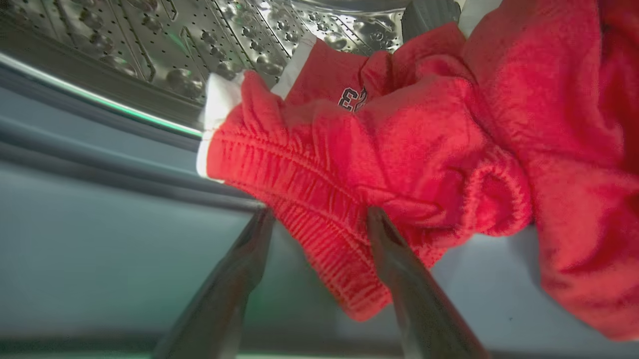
(1) How far does the spot at pixel 80,167 lie from the point of view of this shot? Report lengths in meters.
Solution: 0.095
(2) What depth would a depth sensor at the camera report for the spot at pixel 77,89? Report lengths in meters.
Solution: 0.100
(3) Does the gap between the lens and the spot at pixel 136,250 exceed 0.2m? Write 1 for yes and 0 for no.
Solution: 0
(4) Guess how far the spot at pixel 50,130 is from the lens. Report lengths in meters.
Solution: 0.091
(5) Can you tell how far the spot at pixel 55,84 is from the camera? Report lengths in meters.
Solution: 0.095
(6) How far away does the spot at pixel 77,144 sit from the point where this was shot? Report lengths in meters.
Solution: 0.097
